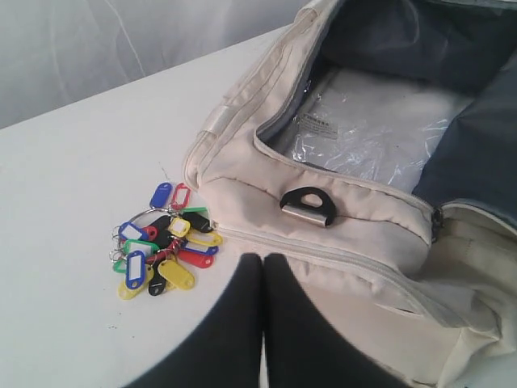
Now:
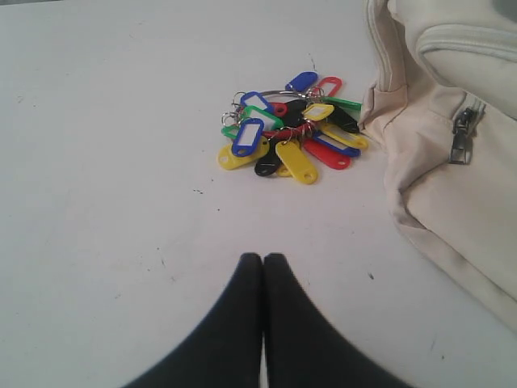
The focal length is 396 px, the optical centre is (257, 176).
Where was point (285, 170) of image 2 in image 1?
[170, 284]
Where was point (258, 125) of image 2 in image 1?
[139, 256]
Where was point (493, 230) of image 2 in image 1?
hidden
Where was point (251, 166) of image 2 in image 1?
[145, 290]
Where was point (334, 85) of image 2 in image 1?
[185, 190]
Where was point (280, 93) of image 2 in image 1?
[147, 212]
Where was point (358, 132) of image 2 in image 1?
[212, 230]
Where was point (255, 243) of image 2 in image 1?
[167, 354]
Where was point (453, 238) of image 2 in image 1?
hidden
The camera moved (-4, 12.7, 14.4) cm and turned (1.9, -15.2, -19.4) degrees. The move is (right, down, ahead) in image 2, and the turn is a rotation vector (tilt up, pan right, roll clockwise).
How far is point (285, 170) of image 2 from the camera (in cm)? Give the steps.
Match in image 1: (170, 284)
Lens distortion: small
Corrected for the turn = (170, 284) rotated by (-1.9, 15.2, 19.4) degrees = (242, 277)
Parallax in y = 277 - 170 = 107 px
Pixels from centre = 277 - 176 = 101 px
Depth = (focal length * move down - pixels from centre * move ahead) / parallax = (396 * 12.7 - 101 * 14.4) / 107 = (5029.2 - 1454.4) / 107 = 3574.8 / 107 = 33.4 cm
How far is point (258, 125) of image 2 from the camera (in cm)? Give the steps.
Match in image 1: (139, 256)
Lens distortion: small
Corrected for the turn = (139, 256) rotated by (-1.9, 15.2, 19.4) degrees = (224, 241)
Parallax in y = 241 - 125 = 116 px
Pixels from centre = 241 - 176 = 65 px
Depth = (focal length * move down - pixels from centre * move ahead) / parallax = (396 * 12.7 - 65 * 14.4) / 116 = (5029.2 - 936) / 116 = 4093.2 / 116 = 35.3 cm
